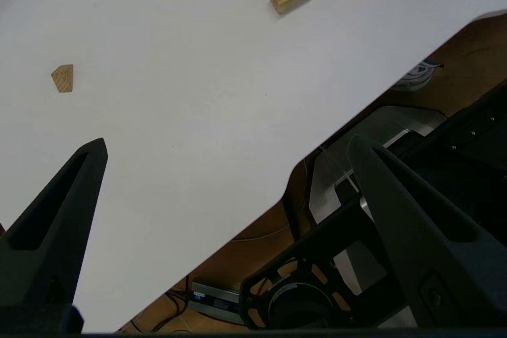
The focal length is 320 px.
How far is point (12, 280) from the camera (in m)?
0.065
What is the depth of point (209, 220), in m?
0.483
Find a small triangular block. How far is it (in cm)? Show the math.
Position in the image: (61, 74)
Edge pixels: (62, 65), (62, 92)
Apparent span = 92 - 65 = 27 px
Actual span ≈ 4.4 cm
Distance from the camera = focal length · actual span / apparent span = 320 · 4.4 / 27 = 52.1 cm
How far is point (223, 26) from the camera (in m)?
0.497
